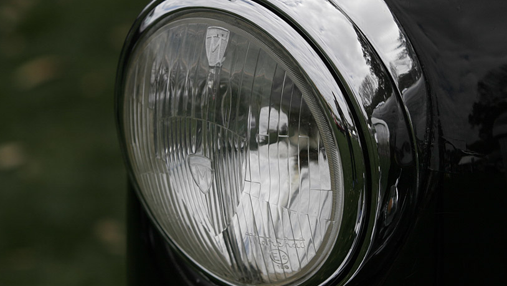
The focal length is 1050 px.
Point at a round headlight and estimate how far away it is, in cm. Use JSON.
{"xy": [272, 120], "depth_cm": 61.7}
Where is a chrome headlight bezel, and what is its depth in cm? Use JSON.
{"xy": [336, 85], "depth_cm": 58.6}
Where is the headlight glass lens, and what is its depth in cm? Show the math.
Location: (232, 151)
Endpoints: (169, 17), (294, 285)
Span in pixels = √((294 − 169)² + (285 − 17)²) = 296 px
Actual span ≈ 18.1 cm
Depth = focal length × actual span ÷ span in pixels = 1050 × 18.1 ÷ 296 = 64.2 cm
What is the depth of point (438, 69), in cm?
59.2
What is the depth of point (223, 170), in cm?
65.2
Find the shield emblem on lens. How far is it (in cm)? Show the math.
Location: (216, 44)
Endpoints: (214, 65), (218, 27)
Span in pixels = √((218 − 214)² + (65 − 27)²) = 38 px
Actual span ≈ 2.3 cm
Depth = focal length × actual span ÷ span in pixels = 1050 × 2.3 ÷ 38 = 63.6 cm
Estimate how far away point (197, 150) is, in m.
0.67
